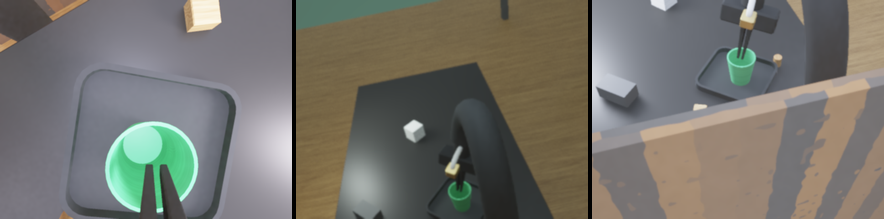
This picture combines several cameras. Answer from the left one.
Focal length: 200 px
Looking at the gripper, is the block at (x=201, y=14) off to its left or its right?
right

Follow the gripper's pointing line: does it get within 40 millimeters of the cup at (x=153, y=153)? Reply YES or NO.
YES

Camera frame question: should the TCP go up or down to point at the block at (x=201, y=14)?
up

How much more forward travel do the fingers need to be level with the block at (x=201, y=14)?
approx. 88 millimeters

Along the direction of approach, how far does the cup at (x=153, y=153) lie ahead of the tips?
approx. 69 millimeters

